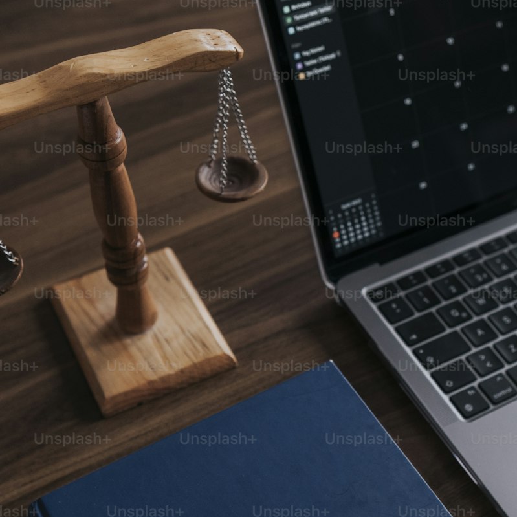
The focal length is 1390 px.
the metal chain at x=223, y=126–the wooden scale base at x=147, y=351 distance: 15 centimetres
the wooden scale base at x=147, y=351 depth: 84 centimetres
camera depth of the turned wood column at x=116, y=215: 77 centimetres
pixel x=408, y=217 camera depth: 88 centimetres
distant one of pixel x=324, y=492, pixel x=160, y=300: Pixel x=160, y=300
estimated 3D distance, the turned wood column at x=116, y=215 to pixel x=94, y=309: 11 centimetres
